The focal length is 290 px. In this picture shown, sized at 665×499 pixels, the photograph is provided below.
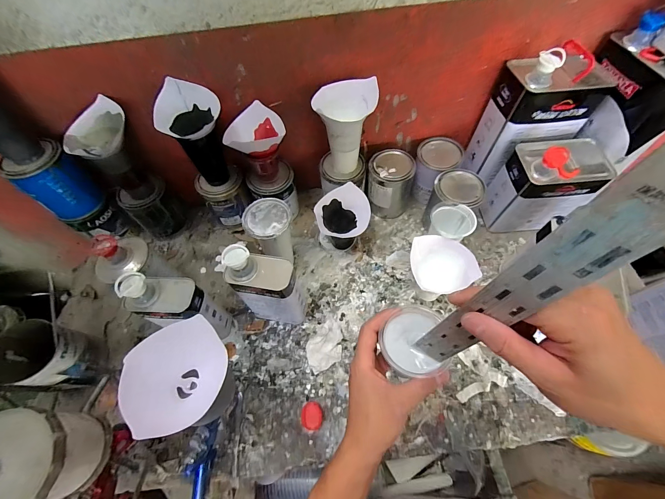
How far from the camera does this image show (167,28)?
45.7cm

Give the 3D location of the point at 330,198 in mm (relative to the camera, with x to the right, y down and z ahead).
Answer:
(-5, -114, 652)

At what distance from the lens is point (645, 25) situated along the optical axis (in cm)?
50.8

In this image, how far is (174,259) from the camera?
0.717 m

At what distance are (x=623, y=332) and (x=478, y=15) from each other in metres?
0.550

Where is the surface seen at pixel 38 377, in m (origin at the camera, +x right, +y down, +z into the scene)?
(-0.468, 0.203, 0.466)

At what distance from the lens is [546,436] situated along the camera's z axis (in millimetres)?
515

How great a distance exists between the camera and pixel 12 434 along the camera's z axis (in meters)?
0.281

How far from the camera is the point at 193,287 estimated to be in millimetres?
485

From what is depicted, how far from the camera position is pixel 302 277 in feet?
2.244

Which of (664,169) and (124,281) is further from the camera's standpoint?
(124,281)

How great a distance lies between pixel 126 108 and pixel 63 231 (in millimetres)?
644

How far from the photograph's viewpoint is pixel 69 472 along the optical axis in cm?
32.5

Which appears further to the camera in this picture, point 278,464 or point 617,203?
point 278,464

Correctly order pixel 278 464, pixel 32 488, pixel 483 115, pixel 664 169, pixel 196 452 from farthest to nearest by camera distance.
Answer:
pixel 483 115, pixel 278 464, pixel 196 452, pixel 32 488, pixel 664 169

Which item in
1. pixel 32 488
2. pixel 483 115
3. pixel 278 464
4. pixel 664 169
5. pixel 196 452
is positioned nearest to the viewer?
pixel 664 169

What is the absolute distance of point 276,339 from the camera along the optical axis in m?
0.618

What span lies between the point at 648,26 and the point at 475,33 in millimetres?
294

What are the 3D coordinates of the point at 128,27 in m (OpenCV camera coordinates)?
(-0.312, -0.339, 0.448)

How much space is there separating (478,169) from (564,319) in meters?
0.605

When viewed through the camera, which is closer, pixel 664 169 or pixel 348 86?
pixel 664 169

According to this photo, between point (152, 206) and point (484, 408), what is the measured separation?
0.806 m

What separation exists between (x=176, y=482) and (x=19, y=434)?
329 mm
